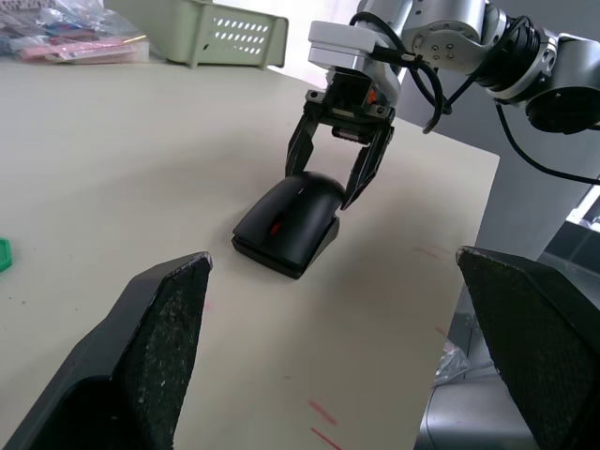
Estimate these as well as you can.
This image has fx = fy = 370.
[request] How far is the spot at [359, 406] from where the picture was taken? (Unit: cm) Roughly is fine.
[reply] 17 centimeters
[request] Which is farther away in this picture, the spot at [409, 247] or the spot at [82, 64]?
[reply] The spot at [82, 64]
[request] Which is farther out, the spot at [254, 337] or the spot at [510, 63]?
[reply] The spot at [510, 63]
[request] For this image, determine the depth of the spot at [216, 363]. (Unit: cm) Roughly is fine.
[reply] 18 centimeters
